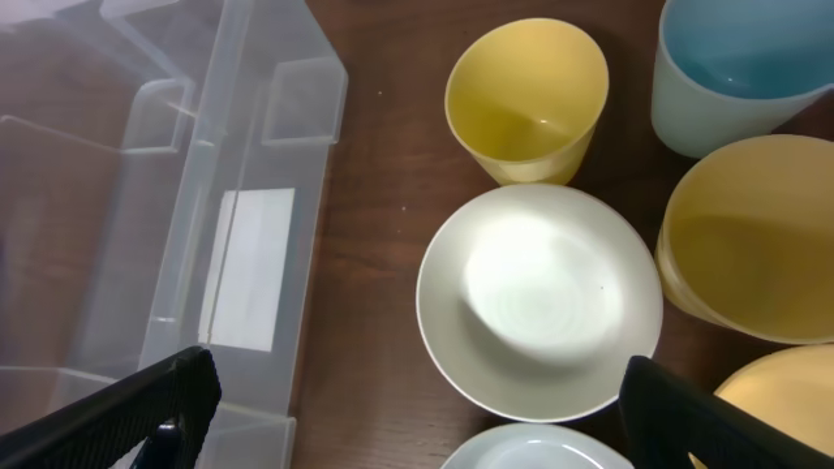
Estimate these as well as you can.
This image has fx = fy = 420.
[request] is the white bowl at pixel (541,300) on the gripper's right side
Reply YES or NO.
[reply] YES
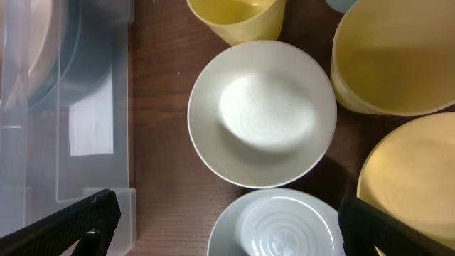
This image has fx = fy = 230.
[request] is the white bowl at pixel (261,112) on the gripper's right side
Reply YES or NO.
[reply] YES
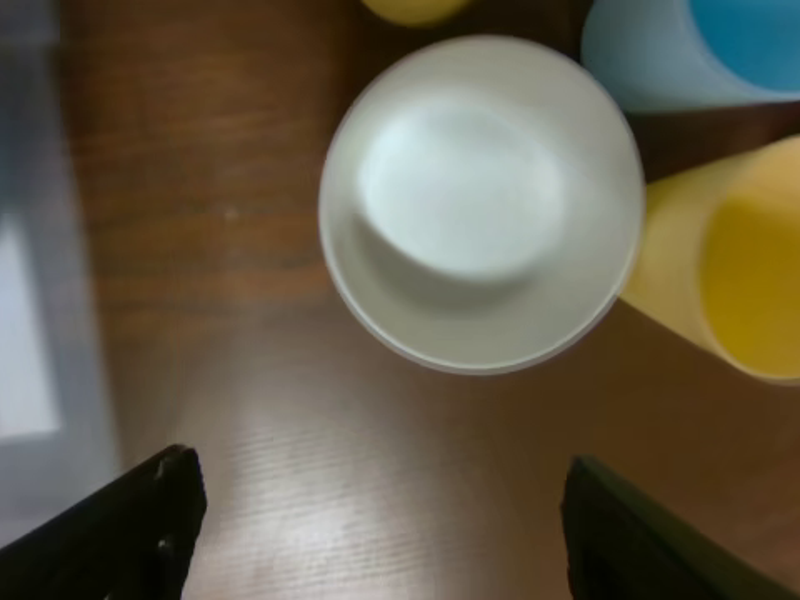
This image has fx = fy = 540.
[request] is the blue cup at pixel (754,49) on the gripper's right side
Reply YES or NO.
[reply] YES
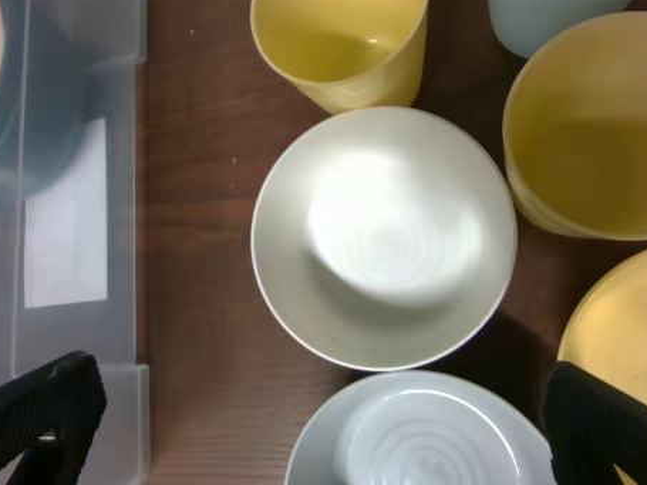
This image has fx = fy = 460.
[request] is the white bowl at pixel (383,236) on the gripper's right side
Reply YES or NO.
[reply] YES
